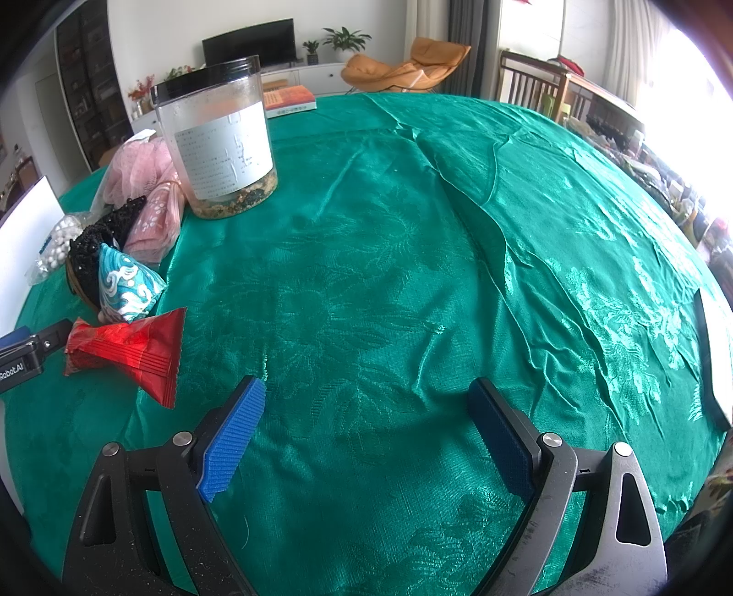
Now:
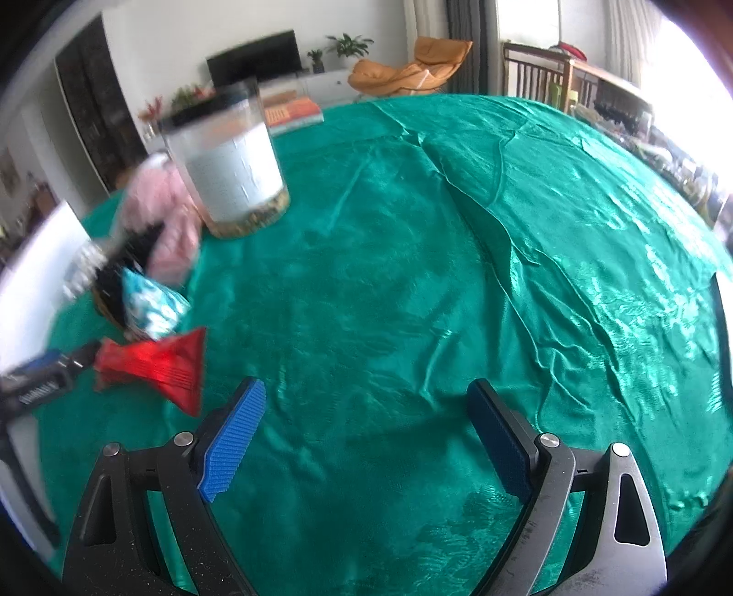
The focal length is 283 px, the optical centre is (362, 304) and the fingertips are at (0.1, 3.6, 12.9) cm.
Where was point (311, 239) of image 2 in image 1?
[299, 224]
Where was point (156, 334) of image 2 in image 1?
[130, 315]
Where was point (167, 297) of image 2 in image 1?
[144, 276]
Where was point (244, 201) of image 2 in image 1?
[232, 180]
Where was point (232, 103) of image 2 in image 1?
[231, 77]
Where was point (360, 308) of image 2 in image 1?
[349, 298]
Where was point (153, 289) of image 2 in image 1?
[130, 267]
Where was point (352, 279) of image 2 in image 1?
[342, 268]
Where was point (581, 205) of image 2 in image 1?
[572, 213]
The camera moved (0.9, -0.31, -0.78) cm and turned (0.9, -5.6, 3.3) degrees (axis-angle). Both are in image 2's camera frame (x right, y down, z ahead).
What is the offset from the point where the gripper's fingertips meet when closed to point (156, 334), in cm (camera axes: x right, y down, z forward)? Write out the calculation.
In image 1: (130, 315)
Lens distortion: too large to triangulate
Estimated depth ~ 13.5 cm
Right of the camera ~ -12.2 cm
Down from the camera ~ 1.8 cm
From the fingertips = (right, down, depth) - fingertips = (-12.2, 1.8, 13.5) - (0.1, 3.6, 12.9) = (-12.3, -1.8, 0.6) cm
Between the fingers? no
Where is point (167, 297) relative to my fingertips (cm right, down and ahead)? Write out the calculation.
In image 1: (144, 276)
Lens distortion: too large to triangulate
Estimated depth ~ 14.9 cm
Right of the camera ~ -12.4 cm
Down from the camera ~ -0.5 cm
From the fingertips = (right, down, depth) - fingertips = (-12.4, -0.5, 14.9) - (0.1, 3.6, 12.9) = (-12.5, -4.1, 2.0) cm
Between the fingers? no
